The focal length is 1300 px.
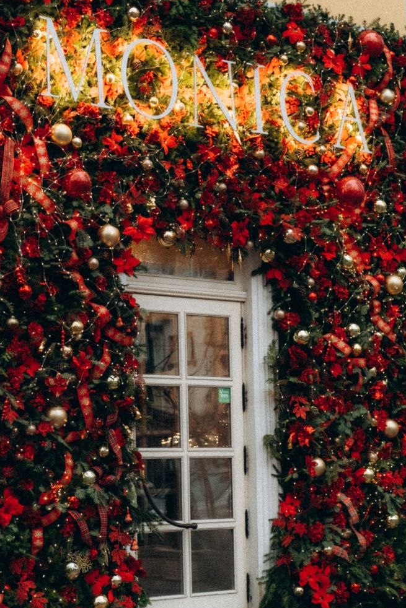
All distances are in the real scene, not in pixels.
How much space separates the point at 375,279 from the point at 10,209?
293cm

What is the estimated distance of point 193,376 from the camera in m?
8.28

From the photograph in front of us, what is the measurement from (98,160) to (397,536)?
132 inches

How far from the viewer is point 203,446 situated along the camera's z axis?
8.27m

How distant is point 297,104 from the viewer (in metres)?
8.69

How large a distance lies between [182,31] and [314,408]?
2.52 metres

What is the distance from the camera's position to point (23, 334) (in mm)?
7080

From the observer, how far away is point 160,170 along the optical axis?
786cm

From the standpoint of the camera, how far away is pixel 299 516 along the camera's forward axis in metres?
8.40

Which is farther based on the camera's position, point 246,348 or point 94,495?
point 246,348

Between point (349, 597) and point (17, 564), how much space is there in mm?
2534

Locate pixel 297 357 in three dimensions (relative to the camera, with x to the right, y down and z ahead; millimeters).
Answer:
(612, 348, 8438)

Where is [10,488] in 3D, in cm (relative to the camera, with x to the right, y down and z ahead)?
(-103, 98, 695)

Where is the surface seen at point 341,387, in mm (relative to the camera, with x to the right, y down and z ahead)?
(918, 551, 8584)

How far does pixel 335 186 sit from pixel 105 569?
307 centimetres

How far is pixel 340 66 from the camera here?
8.92 m

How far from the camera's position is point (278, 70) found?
8583mm

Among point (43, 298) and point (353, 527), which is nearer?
point (43, 298)

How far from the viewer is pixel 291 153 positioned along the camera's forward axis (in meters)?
8.59

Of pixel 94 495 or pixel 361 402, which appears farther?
pixel 361 402

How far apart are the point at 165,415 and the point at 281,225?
4.74ft
